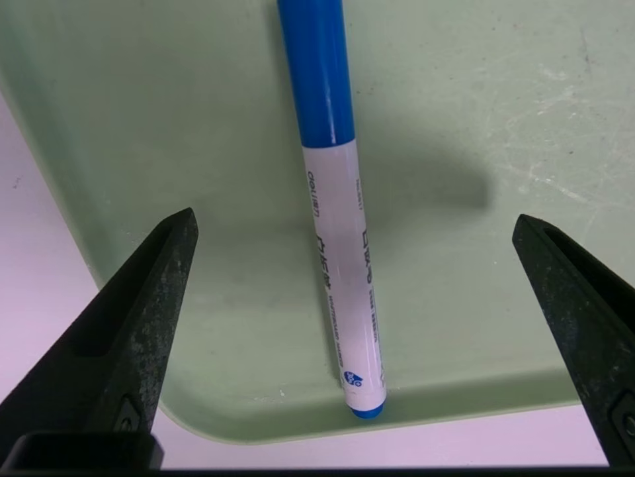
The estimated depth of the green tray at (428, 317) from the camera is one hundred fifty-nine millimetres.
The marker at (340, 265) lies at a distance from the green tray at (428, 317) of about forty-eight millimetres.
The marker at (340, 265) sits one hundred thirty-three millimetres from the camera.
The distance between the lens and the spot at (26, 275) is one hundred fifty-seven millimetres.
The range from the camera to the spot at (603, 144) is one hundred thirty millimetres.
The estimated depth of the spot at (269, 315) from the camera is one hundred fifty-nine millimetres.
